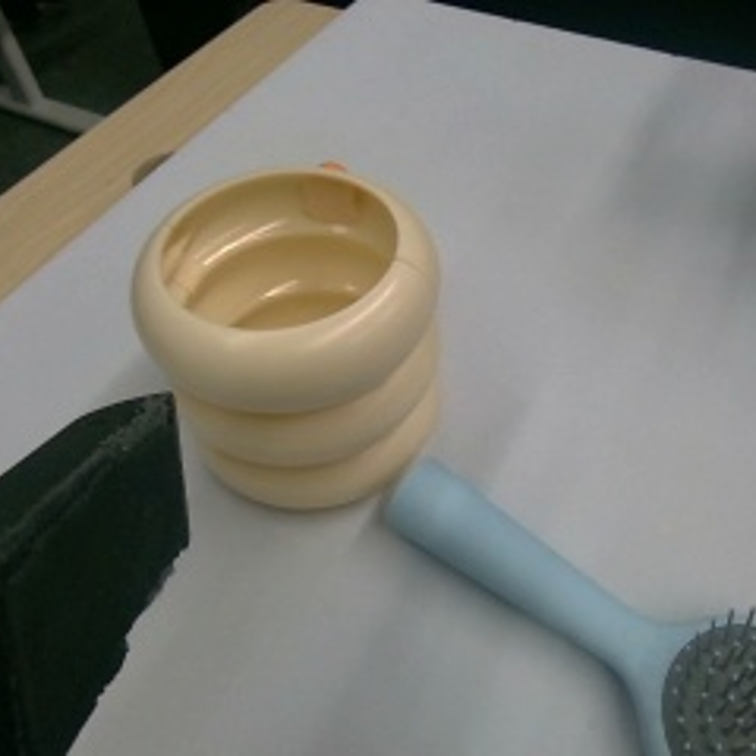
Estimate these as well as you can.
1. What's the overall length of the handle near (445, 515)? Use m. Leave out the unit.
0.099
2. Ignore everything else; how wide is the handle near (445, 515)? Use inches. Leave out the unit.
0.9
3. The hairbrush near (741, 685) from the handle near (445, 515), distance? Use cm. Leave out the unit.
10.9
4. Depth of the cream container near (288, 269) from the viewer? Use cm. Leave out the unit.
27.9
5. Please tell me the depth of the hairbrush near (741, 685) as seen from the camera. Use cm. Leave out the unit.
21.5
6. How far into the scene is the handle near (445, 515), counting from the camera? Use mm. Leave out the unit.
245
